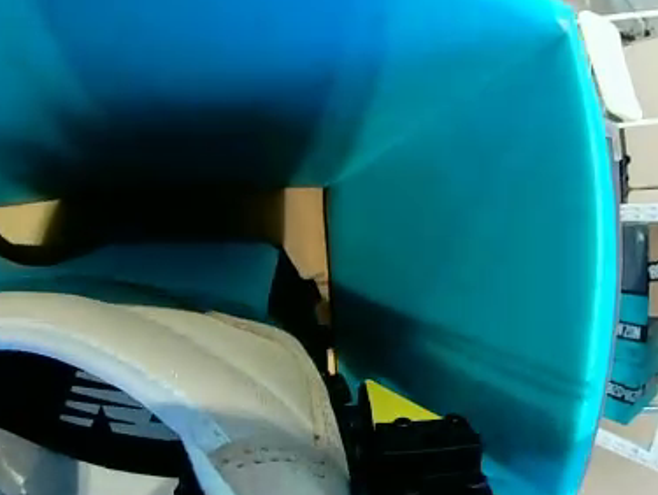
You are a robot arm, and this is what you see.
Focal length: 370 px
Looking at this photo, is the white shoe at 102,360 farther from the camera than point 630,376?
No.
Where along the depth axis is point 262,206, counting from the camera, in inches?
6.6in.
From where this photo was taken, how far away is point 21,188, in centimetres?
11.3cm.
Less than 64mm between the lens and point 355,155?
No.
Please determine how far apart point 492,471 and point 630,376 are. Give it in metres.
1.261m.
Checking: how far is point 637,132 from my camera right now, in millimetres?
1366mm.
